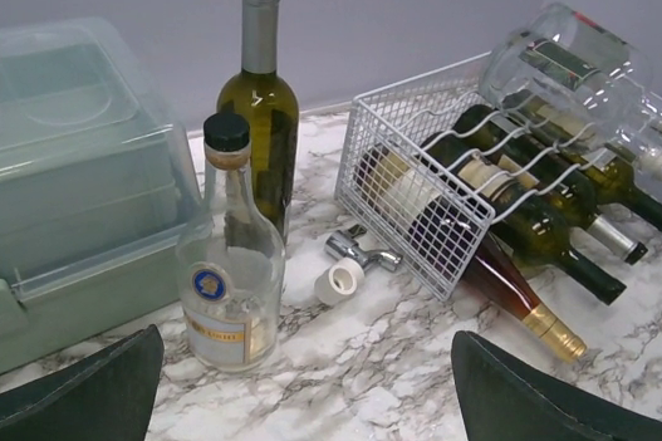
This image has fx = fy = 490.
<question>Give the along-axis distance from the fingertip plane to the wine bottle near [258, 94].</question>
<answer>30 cm along the approach axis.</answer>
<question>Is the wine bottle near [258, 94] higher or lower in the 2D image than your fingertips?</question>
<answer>In the 2D image, the wine bottle near [258, 94] appears higher than the fingertips.</answer>
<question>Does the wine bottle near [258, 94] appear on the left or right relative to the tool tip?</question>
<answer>Left, that's it.</answer>
